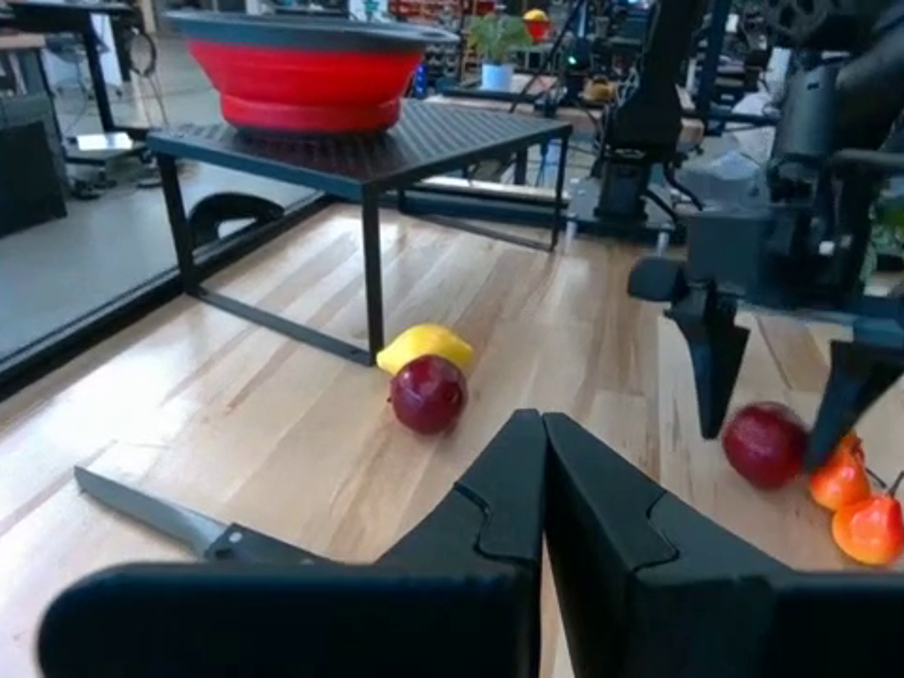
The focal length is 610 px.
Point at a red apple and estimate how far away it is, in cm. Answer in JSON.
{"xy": [767, 432], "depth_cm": 34.8}
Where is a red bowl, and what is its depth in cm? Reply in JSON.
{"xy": [311, 74], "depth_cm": 41.7}
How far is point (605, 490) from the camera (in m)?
0.074
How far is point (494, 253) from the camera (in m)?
0.692
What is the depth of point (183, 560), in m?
0.285
